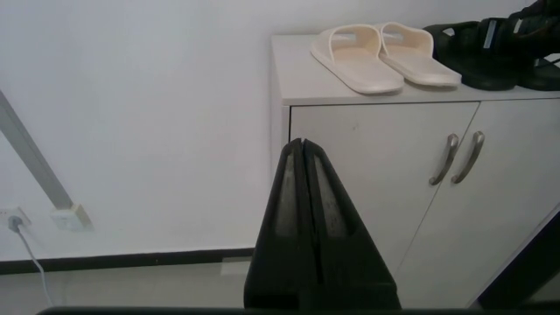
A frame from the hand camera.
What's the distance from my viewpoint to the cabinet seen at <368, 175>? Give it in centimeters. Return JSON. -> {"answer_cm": 38.3}
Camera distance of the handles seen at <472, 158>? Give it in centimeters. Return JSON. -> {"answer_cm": 37.2}
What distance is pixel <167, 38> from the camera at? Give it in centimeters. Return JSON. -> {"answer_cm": 49.2}
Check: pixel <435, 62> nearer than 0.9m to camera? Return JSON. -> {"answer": true}
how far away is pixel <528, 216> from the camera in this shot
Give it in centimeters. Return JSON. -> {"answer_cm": 48.6}
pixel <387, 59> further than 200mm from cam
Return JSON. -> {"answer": true}
